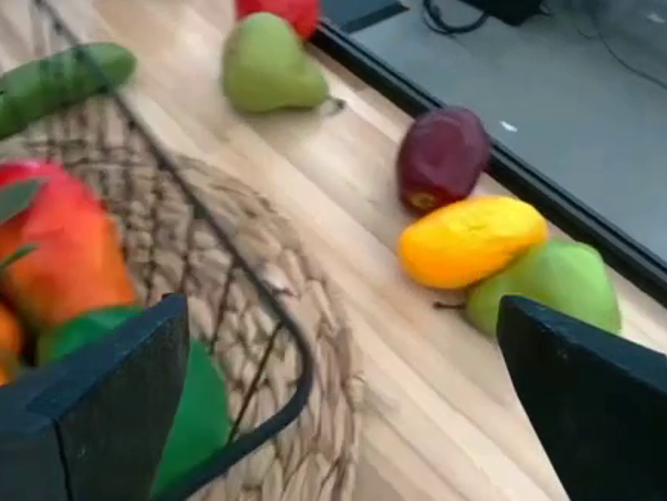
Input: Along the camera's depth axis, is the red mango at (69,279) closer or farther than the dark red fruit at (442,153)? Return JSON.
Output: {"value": "closer"}
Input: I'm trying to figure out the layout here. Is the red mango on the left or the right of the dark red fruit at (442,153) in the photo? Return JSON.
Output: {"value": "left"}
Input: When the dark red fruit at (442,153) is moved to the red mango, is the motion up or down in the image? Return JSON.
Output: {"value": "down"}
